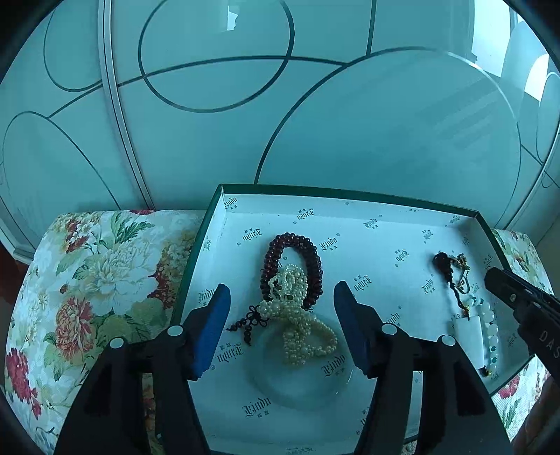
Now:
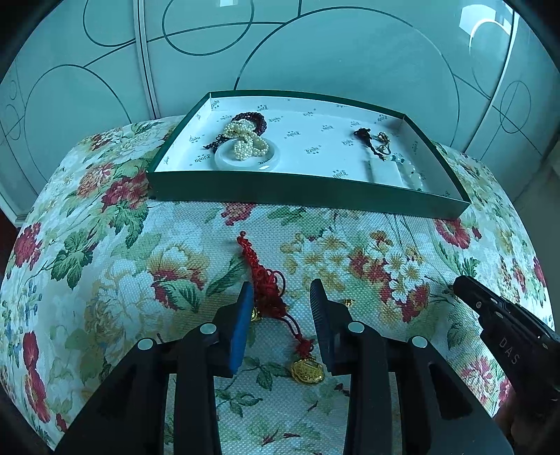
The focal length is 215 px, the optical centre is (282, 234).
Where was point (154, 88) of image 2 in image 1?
[138, 159]
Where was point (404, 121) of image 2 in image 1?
[475, 220]
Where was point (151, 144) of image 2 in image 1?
[139, 285]
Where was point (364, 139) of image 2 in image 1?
[444, 272]
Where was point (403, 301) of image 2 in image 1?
out of view
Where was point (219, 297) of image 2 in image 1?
out of view
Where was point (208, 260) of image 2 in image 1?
out of view
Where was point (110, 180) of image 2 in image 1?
[94, 346]
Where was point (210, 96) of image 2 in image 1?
[222, 192]
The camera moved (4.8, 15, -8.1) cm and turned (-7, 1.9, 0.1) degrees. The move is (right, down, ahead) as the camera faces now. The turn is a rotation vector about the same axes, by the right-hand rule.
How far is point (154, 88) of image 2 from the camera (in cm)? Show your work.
Match in image 1: (138, 159)
Lens distortion: too large to triangulate
Depth: about 27.3 cm
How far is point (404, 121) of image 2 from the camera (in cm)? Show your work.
Match in image 1: (475, 220)
Lens distortion: too large to triangulate
Depth: about 28.7 cm
